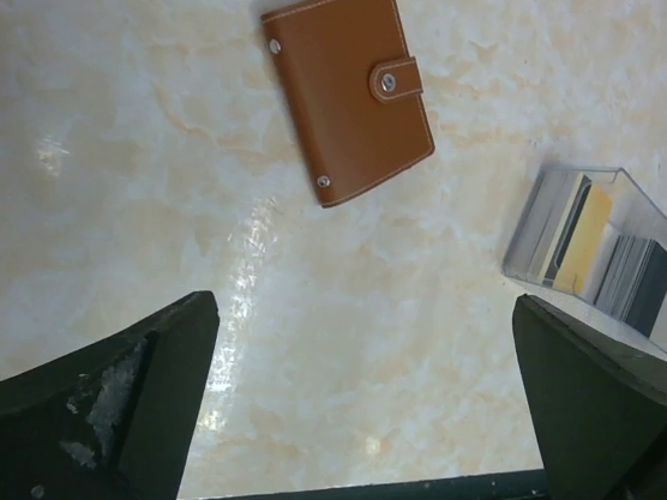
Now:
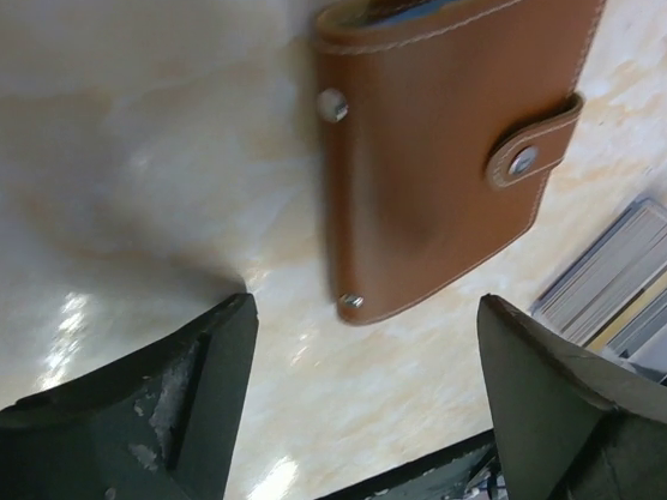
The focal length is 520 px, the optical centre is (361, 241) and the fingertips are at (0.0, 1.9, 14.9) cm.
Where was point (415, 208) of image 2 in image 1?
[337, 105]
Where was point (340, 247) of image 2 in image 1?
[305, 140]
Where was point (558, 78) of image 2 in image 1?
[393, 43]
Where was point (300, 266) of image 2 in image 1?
[290, 166]
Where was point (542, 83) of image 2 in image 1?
[381, 42]
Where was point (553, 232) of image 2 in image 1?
[477, 185]
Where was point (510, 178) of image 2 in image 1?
[387, 93]
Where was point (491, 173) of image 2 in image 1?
[372, 86]
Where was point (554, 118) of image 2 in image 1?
[397, 60]
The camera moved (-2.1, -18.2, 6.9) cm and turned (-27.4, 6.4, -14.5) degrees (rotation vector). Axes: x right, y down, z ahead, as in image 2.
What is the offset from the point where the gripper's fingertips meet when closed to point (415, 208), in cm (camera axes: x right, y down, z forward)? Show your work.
Match in image 1: (337, 105)
Lens distortion: small
Corrected for the turn = (337, 105) rotated by (27.4, -6.4, 14.5) degrees = (346, -240)
Disparity in y = -240 - 208 = -448 px
Pixels from centre = -240 - 241 = -481 px
Depth = (focal length * move down - pixels from centre * move ahead) / disparity = (520 * (-18.2) - (-481) * 6.9) / (-448) = (-9464 - (-3318.9)) / (-448) = -6145.1 / (-448) = 13.7 cm
Right of the camera = (x - centre x) * depth / focal length = (415 - 361) * 13.7 / 520 = 1.4 cm
Down from the camera = (y - centre y) * depth / focal length = (208 - 241) * 13.7 / 520 = -0.9 cm
From the fingertips = (right, down, depth) - fingertips = (1.4, -0.9, 13.7) - (0.0, 1.9, 14.9) = (1.4, -2.8, -1.2) cm
Would closing now pinch that exact spot? no
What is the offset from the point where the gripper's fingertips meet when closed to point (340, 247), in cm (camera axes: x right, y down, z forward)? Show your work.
Match in image 1: (305, 140)
Lens distortion: small
Corrected for the turn = (305, 140) rotated by (27.4, -6.4, 14.5) degrees = (295, -198)
Disparity in y = -198 - 247 = -445 px
Pixels from centre = -198 - 241 = -439 px
Depth = (focal length * move down - pixels from centre * move ahead) / disparity = (520 * (-18.2) - (-439) * 6.9) / (-445) = (-9464 - (-3029.1)) / (-445) = -6434.9 / (-445) = 14.5 cm
Right of the camera = (x - centre x) * depth / focal length = (340 - 361) * 14.5 / 520 = -0.6 cm
Down from the camera = (y - centre y) * depth / focal length = (247 - 241) * 14.5 / 520 = 0.2 cm
From the fingertips = (right, down, depth) - fingertips = (-0.6, 0.2, 14.5) - (0.0, 1.9, 14.9) = (-0.6, -1.7, -0.4) cm
Would closing now pinch that exact spot? maybe
